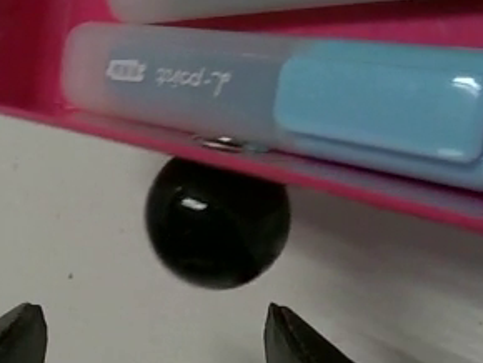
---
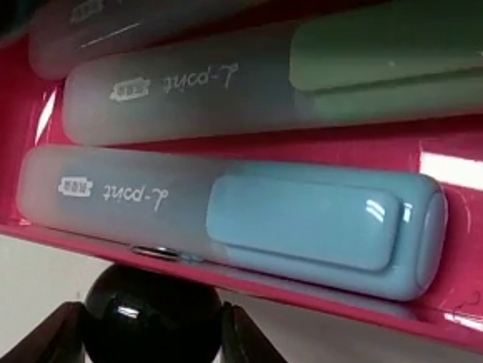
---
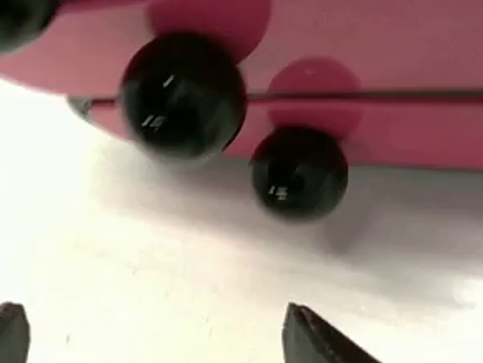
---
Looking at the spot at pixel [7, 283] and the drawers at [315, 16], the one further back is the spot at pixel [7, 283].
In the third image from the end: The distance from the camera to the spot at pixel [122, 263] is 26.2 cm.
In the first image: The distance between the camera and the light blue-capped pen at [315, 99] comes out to 12.1 cm.
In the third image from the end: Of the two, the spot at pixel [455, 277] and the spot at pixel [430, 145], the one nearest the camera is the spot at pixel [430, 145].
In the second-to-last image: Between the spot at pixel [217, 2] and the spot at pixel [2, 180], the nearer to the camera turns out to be the spot at pixel [217, 2].
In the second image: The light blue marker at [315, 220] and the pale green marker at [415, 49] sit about 3.5 cm from each other.
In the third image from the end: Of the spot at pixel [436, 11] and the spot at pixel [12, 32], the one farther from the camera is the spot at pixel [12, 32].
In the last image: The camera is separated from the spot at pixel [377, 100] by 16.7 cm.
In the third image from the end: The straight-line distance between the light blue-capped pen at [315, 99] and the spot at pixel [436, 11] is 2.8 cm.
